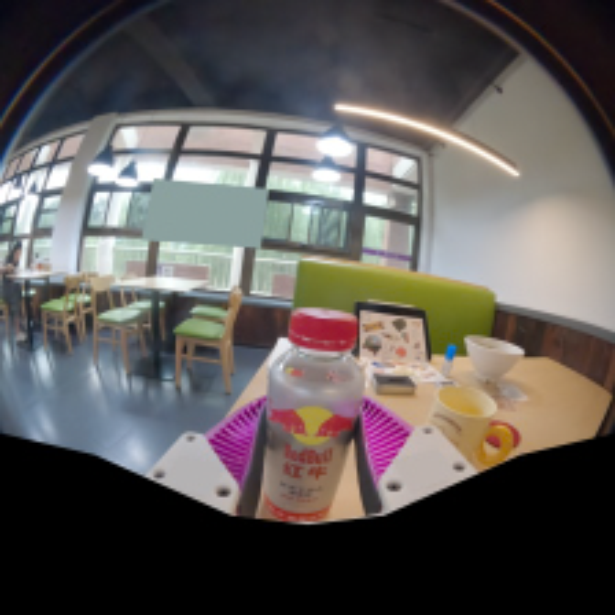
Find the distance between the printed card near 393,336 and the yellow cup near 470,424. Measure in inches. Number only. 20
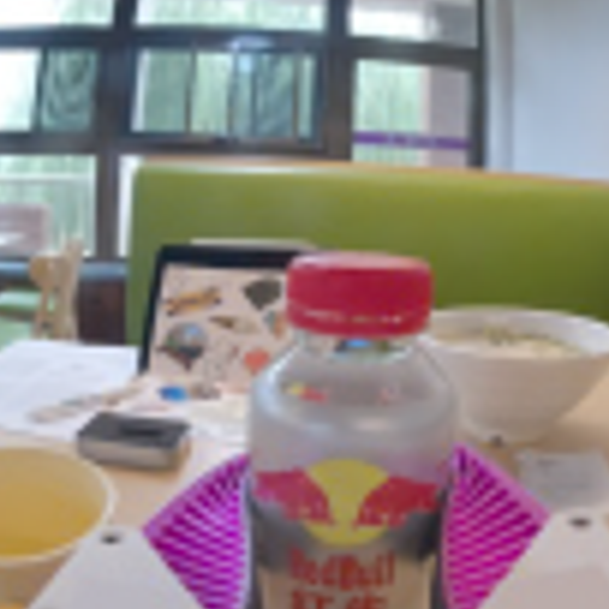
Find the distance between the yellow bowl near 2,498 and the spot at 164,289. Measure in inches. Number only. 18
